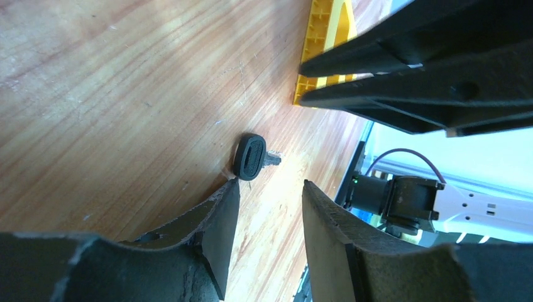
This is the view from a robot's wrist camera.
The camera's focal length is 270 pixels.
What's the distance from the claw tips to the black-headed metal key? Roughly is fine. About 18mm
